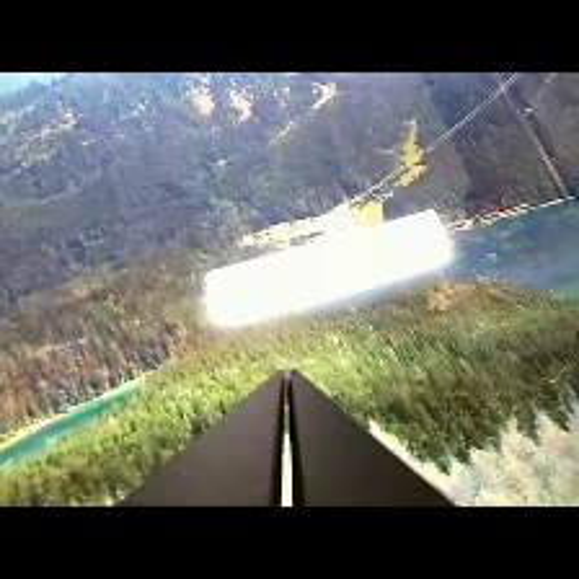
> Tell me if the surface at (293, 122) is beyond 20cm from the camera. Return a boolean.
True
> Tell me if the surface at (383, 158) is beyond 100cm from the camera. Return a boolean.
False
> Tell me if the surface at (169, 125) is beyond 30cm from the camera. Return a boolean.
True
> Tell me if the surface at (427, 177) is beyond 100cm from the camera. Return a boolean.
False
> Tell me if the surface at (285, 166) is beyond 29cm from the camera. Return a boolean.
True
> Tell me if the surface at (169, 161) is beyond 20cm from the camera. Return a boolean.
True
